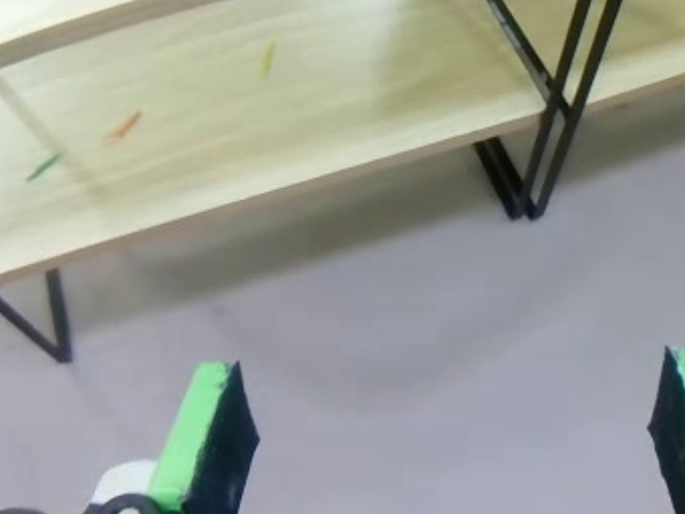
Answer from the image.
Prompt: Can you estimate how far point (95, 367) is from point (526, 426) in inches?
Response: roughly 13.8 inches

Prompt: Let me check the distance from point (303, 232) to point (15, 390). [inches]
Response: roughly 11.3 inches

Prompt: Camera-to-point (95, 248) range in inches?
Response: roughly 17.9 inches

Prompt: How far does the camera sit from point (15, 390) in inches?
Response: roughly 22.8 inches

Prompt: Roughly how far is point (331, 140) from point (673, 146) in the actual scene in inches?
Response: roughly 14.2 inches

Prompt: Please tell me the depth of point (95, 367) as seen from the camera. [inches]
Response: roughly 23.0 inches

